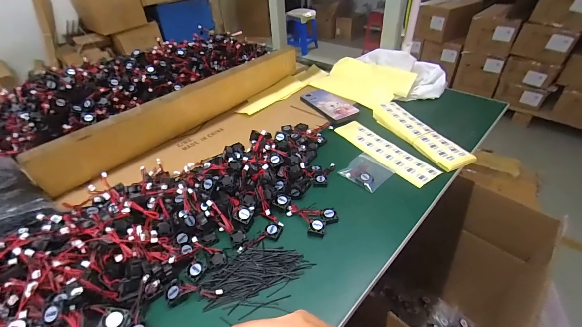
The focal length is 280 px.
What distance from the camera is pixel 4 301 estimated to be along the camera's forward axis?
335 millimetres

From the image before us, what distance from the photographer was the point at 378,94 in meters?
0.737

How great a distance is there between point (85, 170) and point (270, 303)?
0.442 meters

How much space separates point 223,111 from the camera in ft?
2.374

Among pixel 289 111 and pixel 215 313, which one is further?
pixel 289 111

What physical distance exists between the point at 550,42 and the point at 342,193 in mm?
1409

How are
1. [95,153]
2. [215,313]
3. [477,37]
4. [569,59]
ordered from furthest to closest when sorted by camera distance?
[477,37] > [569,59] > [95,153] > [215,313]

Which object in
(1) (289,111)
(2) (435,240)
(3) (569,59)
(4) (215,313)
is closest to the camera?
(4) (215,313)

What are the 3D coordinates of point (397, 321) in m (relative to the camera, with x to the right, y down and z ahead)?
(0.186, 0.276, 0.492)

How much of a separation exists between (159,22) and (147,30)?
12.5 centimetres

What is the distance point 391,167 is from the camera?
1.788 ft

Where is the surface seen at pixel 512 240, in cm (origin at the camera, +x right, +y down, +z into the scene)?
(59.8, 20.7, 75.9)

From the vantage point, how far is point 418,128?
0.603m

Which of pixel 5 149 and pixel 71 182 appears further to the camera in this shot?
pixel 5 149

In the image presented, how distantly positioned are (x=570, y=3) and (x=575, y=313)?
4.141 feet

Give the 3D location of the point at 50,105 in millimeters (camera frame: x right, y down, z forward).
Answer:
(-541, -130, 634)

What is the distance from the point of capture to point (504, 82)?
1.458m

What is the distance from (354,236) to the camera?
17.21 inches

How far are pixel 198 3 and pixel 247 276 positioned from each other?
2567 millimetres

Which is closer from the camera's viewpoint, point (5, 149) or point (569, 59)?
point (5, 149)

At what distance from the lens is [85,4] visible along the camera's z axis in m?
1.939

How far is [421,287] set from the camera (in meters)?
0.988

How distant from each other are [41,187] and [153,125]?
0.728 ft
